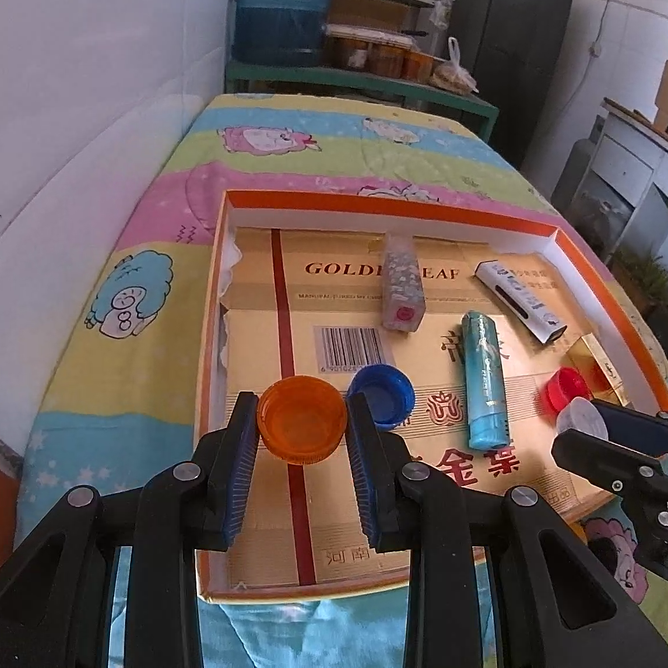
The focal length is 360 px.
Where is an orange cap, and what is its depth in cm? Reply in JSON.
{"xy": [299, 414], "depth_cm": 12.5}
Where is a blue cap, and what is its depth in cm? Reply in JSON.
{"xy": [387, 390], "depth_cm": 16.1}
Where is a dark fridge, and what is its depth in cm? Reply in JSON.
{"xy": [523, 45], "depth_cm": 132.4}
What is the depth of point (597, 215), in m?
1.133
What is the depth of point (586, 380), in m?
0.189
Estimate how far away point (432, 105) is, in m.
1.981
